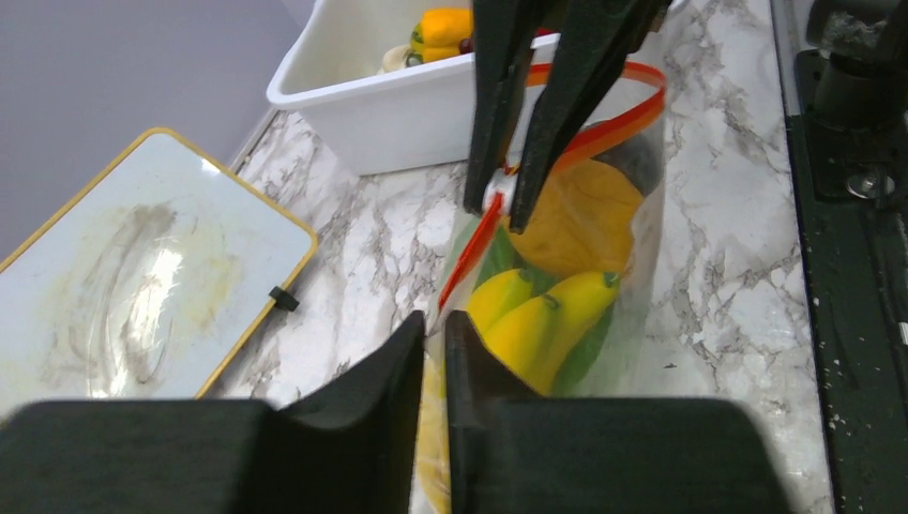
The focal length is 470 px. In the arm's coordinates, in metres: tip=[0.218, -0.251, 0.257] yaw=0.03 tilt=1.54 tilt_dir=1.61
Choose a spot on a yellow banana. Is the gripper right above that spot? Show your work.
Yellow banana: pixel (585, 293)
Spot straight below the gripper: (553, 485)
Error right in the picture ≈ 0.048 m
Error up in the picture ≈ 0.040 m
Picture right, in the arm's axes = (cos(yaw), sin(yaw)) = (cos(0.03), sin(0.03)) = (1.000, 0.030)
Picture up, in the arm's axes = (-sin(yaw), cos(yaw)) = (-0.030, 1.000)
Move = error right × picture right + error up × picture up = 0.048 × (1.000, 0.030) + 0.040 × (-0.030, 1.000) = (0.047, 0.041) m
Target = tip + move = (0.218, -0.251) + (0.047, 0.041) = (0.265, -0.210) m
Distance to move = √(0.047² + 0.041²) = 0.062 m
Lined up (within 0.02 m)? 0.062 ≥ 0.02, so no
